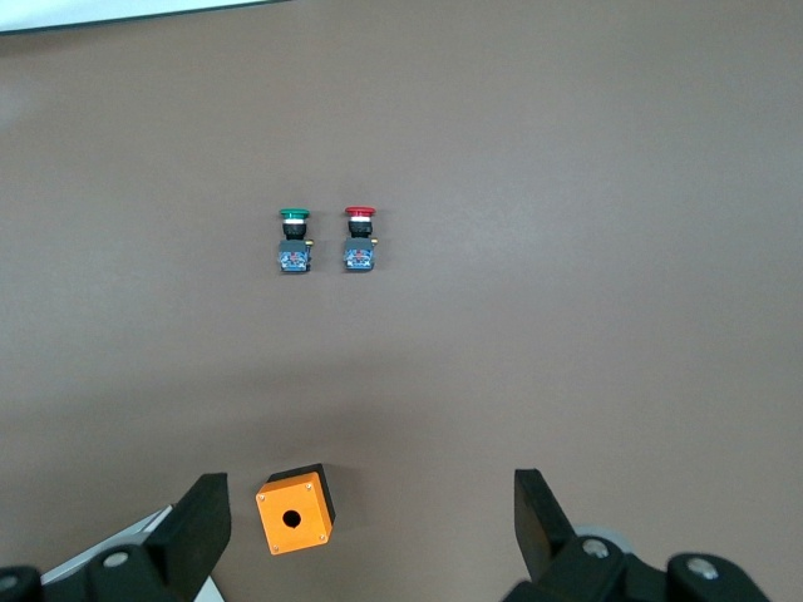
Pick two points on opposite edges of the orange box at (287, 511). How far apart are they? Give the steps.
Real size ≈ 8.4 cm
Endpoints: (261, 518), (330, 501)
Apparent size = √((330 - 261)² + (518 - 501)²) = 71 px
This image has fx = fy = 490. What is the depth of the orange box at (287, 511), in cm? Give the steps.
Depth = focal length · real size / apparent size = 490 · 8.4 / 71 = 58.0 cm
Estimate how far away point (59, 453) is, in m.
0.648
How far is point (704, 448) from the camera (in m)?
0.632
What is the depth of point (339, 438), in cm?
64.1
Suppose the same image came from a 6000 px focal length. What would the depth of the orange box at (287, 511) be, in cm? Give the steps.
Depth = focal length · real size / apparent size = 6000 · 8.4 / 71 = 709.9 cm
